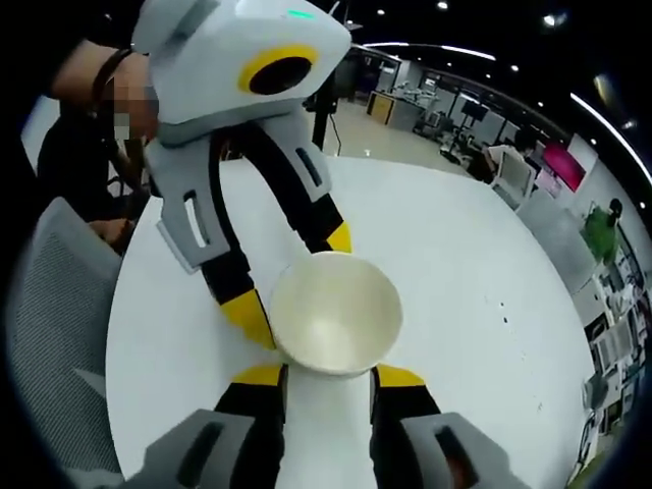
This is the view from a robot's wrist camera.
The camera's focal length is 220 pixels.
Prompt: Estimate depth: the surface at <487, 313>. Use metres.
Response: About 0.28 m

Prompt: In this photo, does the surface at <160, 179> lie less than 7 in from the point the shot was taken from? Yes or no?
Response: Yes

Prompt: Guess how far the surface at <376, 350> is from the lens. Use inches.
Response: About 4 in

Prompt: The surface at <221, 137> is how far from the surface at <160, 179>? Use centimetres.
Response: About 4 cm

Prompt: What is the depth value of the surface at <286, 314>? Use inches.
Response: About 5 in

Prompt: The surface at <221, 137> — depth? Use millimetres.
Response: About 94 mm

